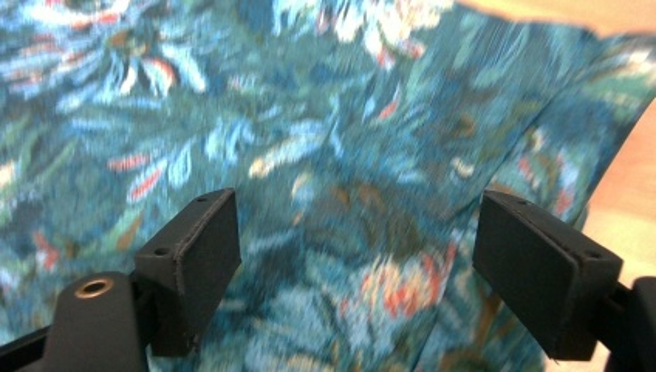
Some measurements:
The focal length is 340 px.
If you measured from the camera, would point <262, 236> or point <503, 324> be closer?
Point <503, 324>
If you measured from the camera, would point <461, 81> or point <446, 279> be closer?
Point <446, 279>
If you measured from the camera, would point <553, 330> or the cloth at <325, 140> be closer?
Point <553, 330>
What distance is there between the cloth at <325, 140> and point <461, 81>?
5.8 centimeters
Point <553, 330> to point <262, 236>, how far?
8.3 centimeters
